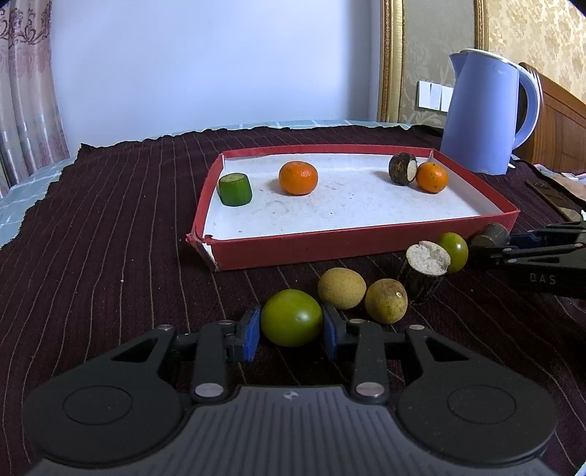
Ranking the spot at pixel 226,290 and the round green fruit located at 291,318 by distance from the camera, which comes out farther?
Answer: The spot at pixel 226,290.
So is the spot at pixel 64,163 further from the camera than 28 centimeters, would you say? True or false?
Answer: True.
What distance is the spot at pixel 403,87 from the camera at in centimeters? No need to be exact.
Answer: 70 centimeters.
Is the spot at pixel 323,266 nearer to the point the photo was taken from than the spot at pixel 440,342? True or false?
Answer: False.
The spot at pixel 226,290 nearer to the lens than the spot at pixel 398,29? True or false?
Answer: True.
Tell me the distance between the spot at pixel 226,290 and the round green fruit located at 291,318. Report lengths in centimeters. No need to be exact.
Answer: 7 centimeters.
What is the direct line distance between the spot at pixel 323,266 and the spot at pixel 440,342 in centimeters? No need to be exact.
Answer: 13 centimeters.
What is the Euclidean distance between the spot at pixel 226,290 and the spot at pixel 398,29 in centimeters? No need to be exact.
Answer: 86 centimeters.
